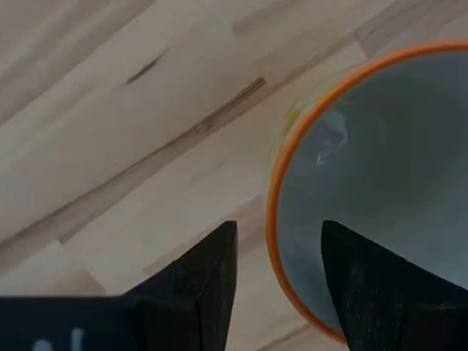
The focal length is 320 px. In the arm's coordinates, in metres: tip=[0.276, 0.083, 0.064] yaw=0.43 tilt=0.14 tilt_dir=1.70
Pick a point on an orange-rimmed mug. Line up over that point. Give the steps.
Orange-rimmed mug: at (421, 155)
Spot straight below the gripper: (267, 185)
Gap right in the picture ≈ 0.078 m
Gap up in the picture ≈ 0.021 m
Picture right, in the arm's axes = (cos(yaw), sin(yaw)) = (cos(0.43), sin(0.43)) = (0.909, 0.417)
Picture up, in the arm's axes = (-sin(yaw), cos(yaw)) = (-0.417, 0.909)
Move = gap right × picture right + gap up × picture up = 0.078 × (0.909, 0.417) + 0.021 × (-0.417, 0.909) = (0.062, 0.052) m
New position = tip + move = (0.276, 0.083) + (0.062, 0.052) = (0.338, 0.135) m
Distance to move = √(0.062² + 0.052²) = 0.081 m
Already lined up (within 0.02 m)? 0.081 ≥ 0.02, so no
